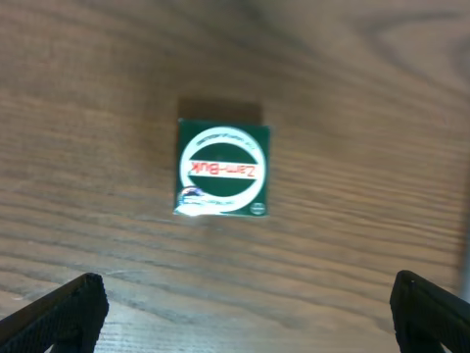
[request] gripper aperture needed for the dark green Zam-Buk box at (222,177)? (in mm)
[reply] 60 mm
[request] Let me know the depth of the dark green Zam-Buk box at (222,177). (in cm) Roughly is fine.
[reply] 21 cm
